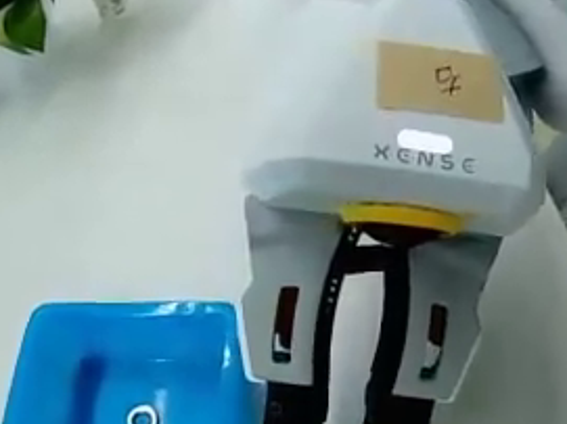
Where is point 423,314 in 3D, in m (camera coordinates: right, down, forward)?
(0.046, 0.034, 0.138)

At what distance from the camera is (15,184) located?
379mm

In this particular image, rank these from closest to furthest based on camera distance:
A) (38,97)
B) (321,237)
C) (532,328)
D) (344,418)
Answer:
(321,237) → (344,418) → (532,328) → (38,97)

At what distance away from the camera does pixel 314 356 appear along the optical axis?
0.14 metres

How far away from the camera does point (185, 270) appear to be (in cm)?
28.9

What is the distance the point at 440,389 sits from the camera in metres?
0.14

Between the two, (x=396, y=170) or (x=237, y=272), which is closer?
(x=396, y=170)

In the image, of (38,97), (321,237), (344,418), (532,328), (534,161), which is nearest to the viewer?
(534,161)

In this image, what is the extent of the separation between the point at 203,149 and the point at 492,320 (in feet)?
0.88

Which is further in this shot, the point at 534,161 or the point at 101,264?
the point at 101,264

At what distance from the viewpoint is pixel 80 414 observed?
21.8 cm

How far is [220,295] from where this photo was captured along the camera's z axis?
273 millimetres

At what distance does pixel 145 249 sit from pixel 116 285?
3.4 cm

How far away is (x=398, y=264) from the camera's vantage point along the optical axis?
0.14 metres

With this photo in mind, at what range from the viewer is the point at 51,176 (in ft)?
1.25

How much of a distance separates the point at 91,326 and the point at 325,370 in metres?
0.14

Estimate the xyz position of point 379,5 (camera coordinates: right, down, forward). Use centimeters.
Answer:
(1.9, -4.4, 8.4)

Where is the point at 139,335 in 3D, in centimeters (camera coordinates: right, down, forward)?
(-7.8, 6.3, 21.9)

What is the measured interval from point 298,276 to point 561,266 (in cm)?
22.4

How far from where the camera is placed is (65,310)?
0.695ft

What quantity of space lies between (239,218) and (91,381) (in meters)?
0.15

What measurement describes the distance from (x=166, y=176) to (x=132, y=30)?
0.39 metres

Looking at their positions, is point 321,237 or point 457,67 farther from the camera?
point 321,237
